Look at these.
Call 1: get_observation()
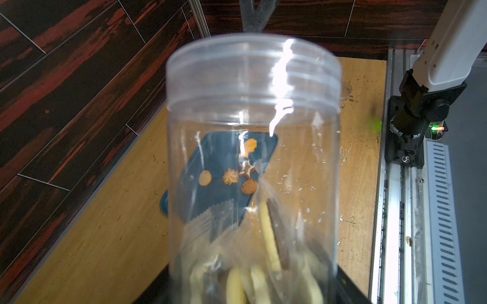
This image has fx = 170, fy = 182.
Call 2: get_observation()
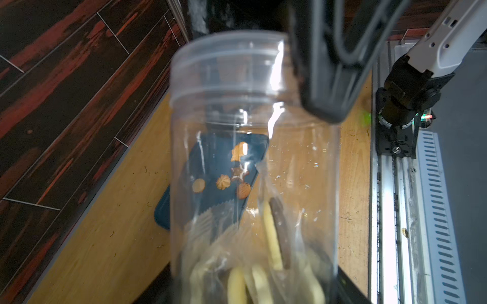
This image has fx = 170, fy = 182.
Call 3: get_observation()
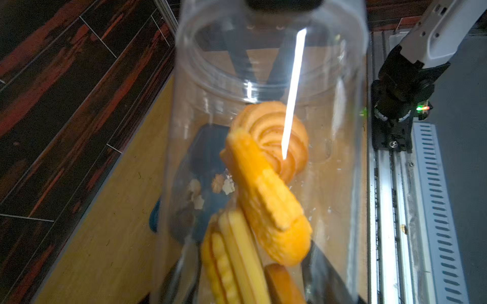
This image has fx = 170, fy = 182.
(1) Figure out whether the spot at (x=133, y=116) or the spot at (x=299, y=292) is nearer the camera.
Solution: The spot at (x=299, y=292).
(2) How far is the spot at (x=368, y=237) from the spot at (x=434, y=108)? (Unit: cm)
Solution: 33.1 centimeters.
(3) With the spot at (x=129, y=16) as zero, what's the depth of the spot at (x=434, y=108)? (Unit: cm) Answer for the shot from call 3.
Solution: -15.0 centimeters.
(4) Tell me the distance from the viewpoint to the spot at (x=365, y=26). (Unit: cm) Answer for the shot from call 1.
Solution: 55.0 centimeters.
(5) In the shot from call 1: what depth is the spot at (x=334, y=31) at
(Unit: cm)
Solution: 58.8 centimeters.
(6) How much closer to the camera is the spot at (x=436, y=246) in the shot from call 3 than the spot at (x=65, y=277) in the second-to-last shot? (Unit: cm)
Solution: 11.8 centimeters.
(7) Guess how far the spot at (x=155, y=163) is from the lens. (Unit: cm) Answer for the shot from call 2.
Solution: 51.7 centimeters.
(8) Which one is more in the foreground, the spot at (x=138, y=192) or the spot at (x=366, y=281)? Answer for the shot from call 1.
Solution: The spot at (x=366, y=281).
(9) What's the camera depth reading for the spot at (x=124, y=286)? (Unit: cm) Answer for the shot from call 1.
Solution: 36.8 centimeters.
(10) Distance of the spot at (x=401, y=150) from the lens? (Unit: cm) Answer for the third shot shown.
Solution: 37.0 centimeters.
